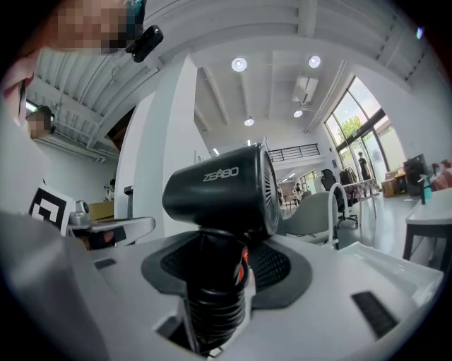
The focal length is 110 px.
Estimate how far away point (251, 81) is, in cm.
336.7
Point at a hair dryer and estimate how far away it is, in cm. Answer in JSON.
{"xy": [220, 197], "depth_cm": 8.3}
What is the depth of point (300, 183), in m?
5.720
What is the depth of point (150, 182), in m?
0.372
